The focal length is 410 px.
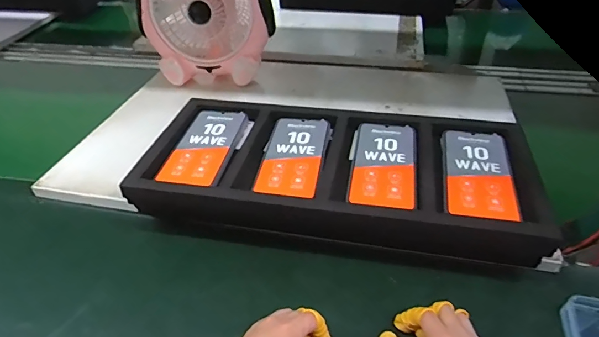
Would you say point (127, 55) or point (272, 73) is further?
point (127, 55)

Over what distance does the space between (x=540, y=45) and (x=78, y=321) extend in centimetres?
130.6

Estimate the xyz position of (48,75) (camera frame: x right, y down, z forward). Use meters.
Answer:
(-0.613, -0.226, 1.009)

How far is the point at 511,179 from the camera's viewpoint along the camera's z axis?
0.490 metres

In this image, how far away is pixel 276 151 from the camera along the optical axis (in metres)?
0.552

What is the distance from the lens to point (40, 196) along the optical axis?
602mm

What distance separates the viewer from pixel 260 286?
0.459 m

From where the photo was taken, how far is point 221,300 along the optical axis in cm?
45.5

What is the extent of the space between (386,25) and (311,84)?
1.144 ft

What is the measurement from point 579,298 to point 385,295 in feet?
0.647

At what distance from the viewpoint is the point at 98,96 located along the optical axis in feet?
3.131

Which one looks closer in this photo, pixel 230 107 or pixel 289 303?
pixel 289 303

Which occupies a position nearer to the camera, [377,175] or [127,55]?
[377,175]

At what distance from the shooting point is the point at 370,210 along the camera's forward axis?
0.452 meters

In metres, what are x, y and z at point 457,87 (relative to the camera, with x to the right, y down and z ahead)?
(0.299, -0.153, 0.781)

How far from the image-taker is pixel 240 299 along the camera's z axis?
1.477ft

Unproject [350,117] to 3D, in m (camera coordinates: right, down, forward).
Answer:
(0.073, -0.073, 0.595)

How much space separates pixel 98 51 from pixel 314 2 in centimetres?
58.3

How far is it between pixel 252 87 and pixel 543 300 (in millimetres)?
603

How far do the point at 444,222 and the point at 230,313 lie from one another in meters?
0.244

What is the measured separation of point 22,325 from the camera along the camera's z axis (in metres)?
0.462

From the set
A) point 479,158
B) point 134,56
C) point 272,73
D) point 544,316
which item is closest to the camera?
point 544,316

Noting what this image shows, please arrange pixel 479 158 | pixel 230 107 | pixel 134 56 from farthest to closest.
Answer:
pixel 134 56
pixel 230 107
pixel 479 158
